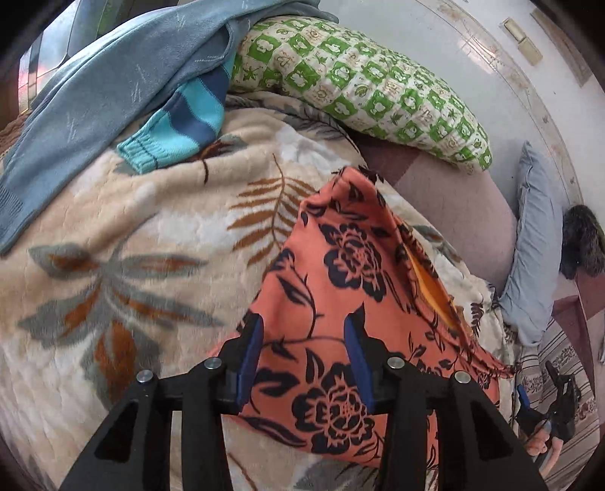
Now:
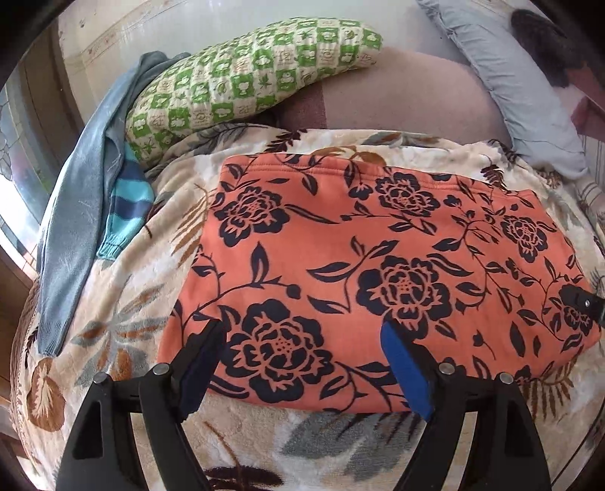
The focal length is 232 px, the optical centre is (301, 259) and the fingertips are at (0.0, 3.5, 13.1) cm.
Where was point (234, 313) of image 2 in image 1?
[320, 366]
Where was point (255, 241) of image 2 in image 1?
[360, 300]
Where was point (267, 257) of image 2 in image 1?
[364, 324]
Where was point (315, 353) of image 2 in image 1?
[364, 420]
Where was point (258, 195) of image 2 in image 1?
[364, 243]
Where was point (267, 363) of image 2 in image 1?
[332, 423]
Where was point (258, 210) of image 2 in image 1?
[367, 265]
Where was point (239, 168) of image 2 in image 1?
[360, 195]
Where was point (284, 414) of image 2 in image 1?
[306, 457]
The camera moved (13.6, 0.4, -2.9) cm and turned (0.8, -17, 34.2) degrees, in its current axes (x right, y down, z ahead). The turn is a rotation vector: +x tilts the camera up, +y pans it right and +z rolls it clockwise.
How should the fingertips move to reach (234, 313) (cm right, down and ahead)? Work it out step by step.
In image 1: (320, 366)
Lens distortion: small
With the camera's turn undone = (320, 366) rotated by (-0.8, 17, -34.2) degrees = (457, 328)
Parallax in x = 457 − 234 = 223 px
Pixels from centre = 457 − 301 = 156 px
Depth = (focal length × move right − pixels from centre × move ahead) ÷ parallax = (232 × 13.6 − 156 × (-2.9)) ÷ 223 = (3155.2 − (-452.4)) ÷ 223 = 3607.6 ÷ 223 = 16.2 cm
Right of the camera ≈ -4.9 cm
Down from the camera ≈ 4.0 cm
From the fingertips = (right, down, depth) − fingertips = (-4.9, 4.0, 16.2) − (0.0, 3.5, 13.1) = (-4.9, 0.5, 3.1) cm
Is that point where the fingertips would close? no
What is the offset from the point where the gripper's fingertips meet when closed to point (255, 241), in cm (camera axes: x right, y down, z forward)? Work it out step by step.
In image 1: (360, 300)
Lens distortion: small
With the camera's turn undone = (360, 300) rotated by (-0.8, 17, -34.2) degrees = (455, 241)
Parallax in x = 455 − 255 = 200 px
Pixels from centre = 455 − 301 = 154 px
Depth = (focal length × move right − pixels from centre × move ahead) ÷ parallax = (232 × 13.6 − 154 × (-2.9)) ÷ 200 = (3155.2 − (-446.6)) ÷ 200 = 3601.8 ÷ 200 = 18.0 cm
Right of the camera = (x − centre x) × depth ÷ focal length = (255 − 301) × 18.0 ÷ 232 = -3.6 cm
Down from the camera = (y − centre y) × depth ÷ focal length = (241 − 259) × 18.0 ÷ 232 = -1.4 cm
From the fingertips = (right, down, depth) − fingertips = (-3.6, -1.4, 18.0) − (0.0, 3.5, 13.1) = (-3.6, -4.9, 4.9) cm
Is that point where the fingertips would close? no
